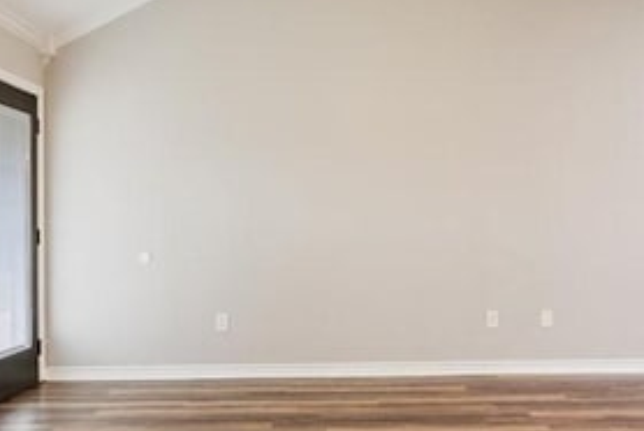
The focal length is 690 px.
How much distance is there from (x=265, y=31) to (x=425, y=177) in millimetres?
1623

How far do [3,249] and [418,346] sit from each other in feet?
9.81

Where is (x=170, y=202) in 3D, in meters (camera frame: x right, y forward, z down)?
(-1.12, 5.18, -0.10)

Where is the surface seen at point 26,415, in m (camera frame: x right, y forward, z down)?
(-1.79, 4.28, 1.22)

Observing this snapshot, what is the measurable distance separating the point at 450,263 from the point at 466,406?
46.9 inches

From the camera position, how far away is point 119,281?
520 centimetres

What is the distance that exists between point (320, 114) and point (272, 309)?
4.91 ft

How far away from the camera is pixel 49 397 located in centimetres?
472

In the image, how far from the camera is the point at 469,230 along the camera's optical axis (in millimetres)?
5112

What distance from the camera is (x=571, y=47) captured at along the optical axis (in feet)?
16.7

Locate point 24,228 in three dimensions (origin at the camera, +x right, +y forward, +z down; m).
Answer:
(-2.12, 5.02, 0.09)

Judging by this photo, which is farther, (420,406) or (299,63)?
(299,63)

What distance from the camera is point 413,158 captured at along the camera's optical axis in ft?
16.9

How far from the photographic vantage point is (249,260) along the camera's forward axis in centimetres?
517

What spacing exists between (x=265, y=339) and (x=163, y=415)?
113cm

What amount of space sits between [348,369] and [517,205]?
5.77 ft

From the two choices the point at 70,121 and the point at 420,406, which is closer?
the point at 420,406

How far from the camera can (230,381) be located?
5066 millimetres

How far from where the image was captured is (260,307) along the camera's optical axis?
5.16 m

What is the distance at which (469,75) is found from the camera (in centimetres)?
513
